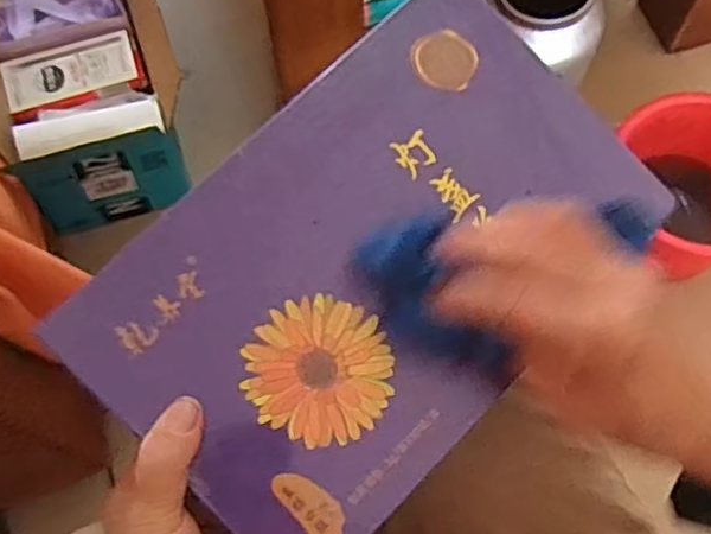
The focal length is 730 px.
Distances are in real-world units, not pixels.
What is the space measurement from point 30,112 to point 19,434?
1.427 ft

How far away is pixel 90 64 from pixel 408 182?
642 millimetres

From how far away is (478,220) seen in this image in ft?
1.233

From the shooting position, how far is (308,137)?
368 millimetres

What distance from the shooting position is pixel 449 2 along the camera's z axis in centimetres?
40.2

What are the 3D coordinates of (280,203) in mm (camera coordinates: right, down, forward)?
(-37, -29, 359)

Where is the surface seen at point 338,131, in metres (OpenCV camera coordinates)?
(-0.009, -0.065, 0.373)

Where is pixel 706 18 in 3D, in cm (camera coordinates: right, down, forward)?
(42.7, -29.6, 95.5)

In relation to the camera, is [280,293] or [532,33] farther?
[532,33]

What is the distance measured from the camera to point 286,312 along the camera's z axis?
0.346 metres

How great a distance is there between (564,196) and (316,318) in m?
0.142

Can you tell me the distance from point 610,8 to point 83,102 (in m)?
0.696

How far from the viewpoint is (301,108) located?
0.369 metres

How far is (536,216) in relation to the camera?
334 mm

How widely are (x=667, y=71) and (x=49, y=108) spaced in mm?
798

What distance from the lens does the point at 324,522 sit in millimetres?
323

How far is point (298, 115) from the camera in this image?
368 mm

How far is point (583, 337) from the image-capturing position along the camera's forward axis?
299 mm

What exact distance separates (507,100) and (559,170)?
46mm

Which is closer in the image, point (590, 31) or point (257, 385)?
point (257, 385)
